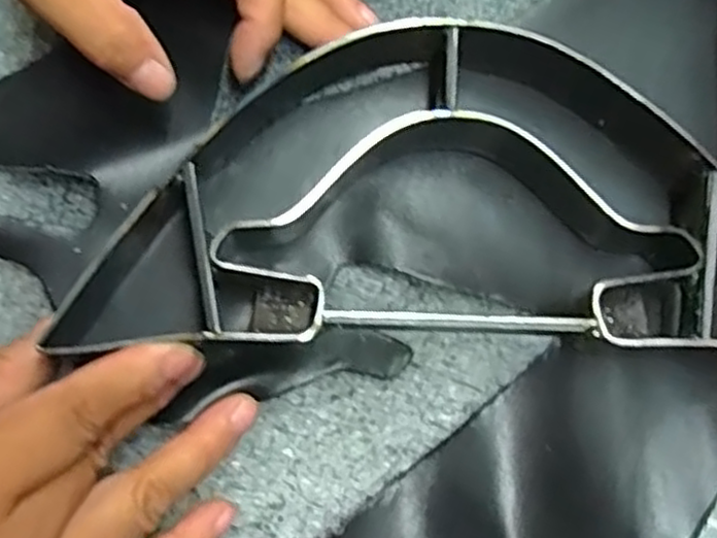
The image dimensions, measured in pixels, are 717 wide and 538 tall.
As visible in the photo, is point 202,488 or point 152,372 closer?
point 152,372

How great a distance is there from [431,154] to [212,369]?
0.391 ft

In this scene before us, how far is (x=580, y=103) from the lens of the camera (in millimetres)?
298

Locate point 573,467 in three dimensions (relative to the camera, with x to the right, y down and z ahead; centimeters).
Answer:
(7.6, 7.0, 27.2)

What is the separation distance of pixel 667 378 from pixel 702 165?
0.258 ft

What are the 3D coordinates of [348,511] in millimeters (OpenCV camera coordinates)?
(-4, 86, 268)

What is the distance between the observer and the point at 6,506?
20.1 cm

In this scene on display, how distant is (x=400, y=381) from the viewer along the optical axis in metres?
0.28

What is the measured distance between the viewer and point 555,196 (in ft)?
0.97

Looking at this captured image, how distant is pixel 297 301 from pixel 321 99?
3.54 inches

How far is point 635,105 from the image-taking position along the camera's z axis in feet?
0.91

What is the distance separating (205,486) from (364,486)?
0.06 m

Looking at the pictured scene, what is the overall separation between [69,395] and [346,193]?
5.06 inches

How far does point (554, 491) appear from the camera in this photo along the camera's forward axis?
26.8 centimetres

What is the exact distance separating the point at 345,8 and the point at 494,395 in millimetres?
159

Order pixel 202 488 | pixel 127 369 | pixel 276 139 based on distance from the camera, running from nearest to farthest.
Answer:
pixel 127 369 → pixel 202 488 → pixel 276 139

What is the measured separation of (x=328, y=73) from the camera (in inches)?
11.69

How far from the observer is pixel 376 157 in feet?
0.97

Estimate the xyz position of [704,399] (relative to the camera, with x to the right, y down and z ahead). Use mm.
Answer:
(126, 48, 283)

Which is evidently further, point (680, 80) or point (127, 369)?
point (680, 80)

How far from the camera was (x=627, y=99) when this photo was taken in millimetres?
280

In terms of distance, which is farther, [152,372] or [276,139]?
[276,139]

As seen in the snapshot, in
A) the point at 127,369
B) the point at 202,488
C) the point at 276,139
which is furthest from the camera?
the point at 276,139
